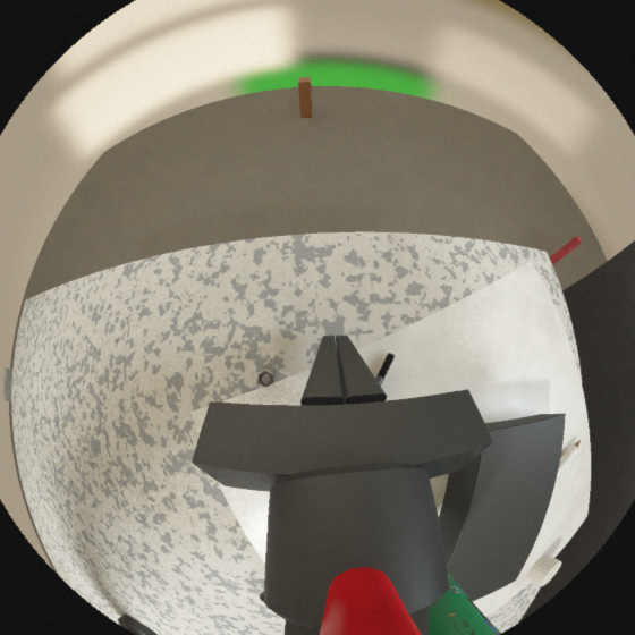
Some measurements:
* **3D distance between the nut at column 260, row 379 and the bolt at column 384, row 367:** 83 millimetres
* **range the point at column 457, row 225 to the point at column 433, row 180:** 485 millimetres
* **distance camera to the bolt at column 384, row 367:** 144 millimetres
